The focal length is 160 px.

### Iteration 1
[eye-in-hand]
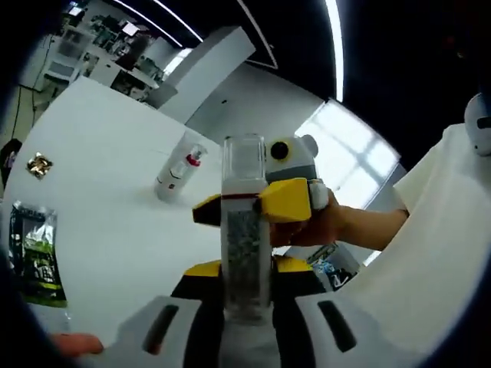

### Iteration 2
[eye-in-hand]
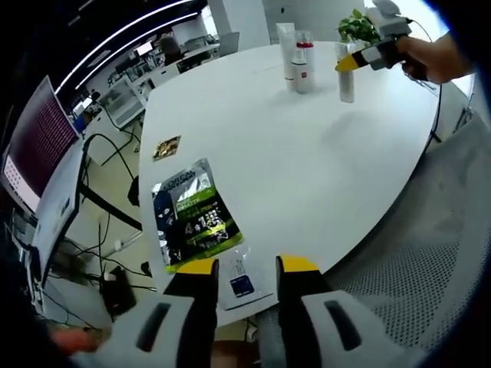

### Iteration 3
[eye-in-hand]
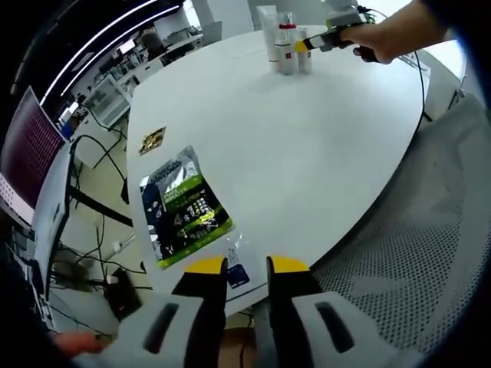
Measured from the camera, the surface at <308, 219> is sixteen centimetres away.
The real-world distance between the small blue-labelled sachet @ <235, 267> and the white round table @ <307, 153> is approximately seventeen centimetres.
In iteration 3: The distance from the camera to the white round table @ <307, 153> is twenty centimetres.
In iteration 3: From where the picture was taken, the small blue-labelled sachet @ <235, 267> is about sixteen centimetres away.
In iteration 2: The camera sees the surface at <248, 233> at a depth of nineteen centimetres.
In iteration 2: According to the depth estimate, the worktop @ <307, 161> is twenty-three centimetres from the camera.
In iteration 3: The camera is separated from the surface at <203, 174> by twenty-two centimetres.
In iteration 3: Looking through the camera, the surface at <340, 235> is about fifteen centimetres away.
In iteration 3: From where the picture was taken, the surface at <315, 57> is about thirty-six centimetres away.
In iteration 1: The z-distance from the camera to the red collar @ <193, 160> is forty-one centimetres.
